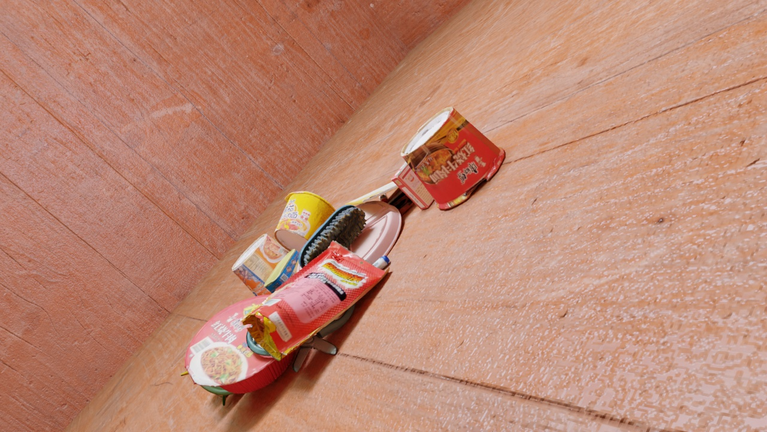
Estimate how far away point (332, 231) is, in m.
0.926
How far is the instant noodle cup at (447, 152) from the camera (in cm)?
86.3
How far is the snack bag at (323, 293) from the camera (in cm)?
81.7
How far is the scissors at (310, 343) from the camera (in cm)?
83.2
